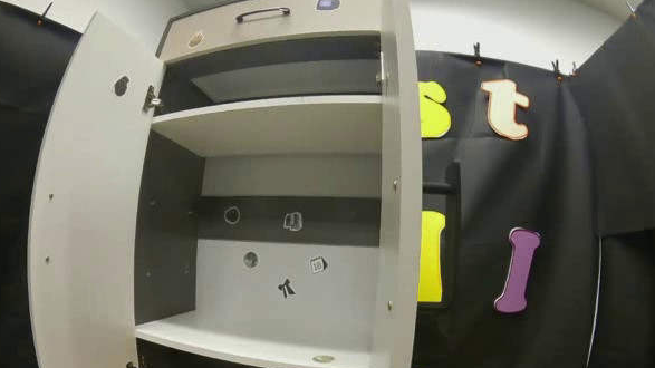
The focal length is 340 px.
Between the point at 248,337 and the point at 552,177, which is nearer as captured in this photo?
the point at 248,337

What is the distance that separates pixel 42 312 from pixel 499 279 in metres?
1.095

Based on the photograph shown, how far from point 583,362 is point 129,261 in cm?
139.8

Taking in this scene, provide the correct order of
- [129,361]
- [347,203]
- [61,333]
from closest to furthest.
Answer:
[61,333] → [129,361] → [347,203]

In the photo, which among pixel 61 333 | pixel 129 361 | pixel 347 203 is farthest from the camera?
pixel 347 203

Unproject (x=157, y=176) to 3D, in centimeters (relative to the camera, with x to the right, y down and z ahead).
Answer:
(-37.2, -3.9, 68.4)

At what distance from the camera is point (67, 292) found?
39.7 cm

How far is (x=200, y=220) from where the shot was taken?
2.793ft

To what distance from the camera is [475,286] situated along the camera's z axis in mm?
863

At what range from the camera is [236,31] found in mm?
619

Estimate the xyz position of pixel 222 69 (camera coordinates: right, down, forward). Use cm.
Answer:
(-23.3, -31.7, 70.9)

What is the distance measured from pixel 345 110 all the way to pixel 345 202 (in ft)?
0.983

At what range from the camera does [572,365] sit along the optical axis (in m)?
0.740

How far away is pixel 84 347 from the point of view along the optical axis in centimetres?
40.0

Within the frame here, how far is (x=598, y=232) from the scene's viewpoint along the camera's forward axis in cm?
84.3

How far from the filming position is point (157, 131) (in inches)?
26.31

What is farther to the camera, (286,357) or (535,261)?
(535,261)

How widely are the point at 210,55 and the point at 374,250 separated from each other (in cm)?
62.3

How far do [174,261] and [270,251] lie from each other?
241 millimetres

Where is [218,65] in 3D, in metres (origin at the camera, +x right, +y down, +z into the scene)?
(-0.237, -0.322, 0.686)

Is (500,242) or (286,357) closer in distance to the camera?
(286,357)

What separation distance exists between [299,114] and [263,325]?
0.556 meters

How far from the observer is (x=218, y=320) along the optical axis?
0.733m
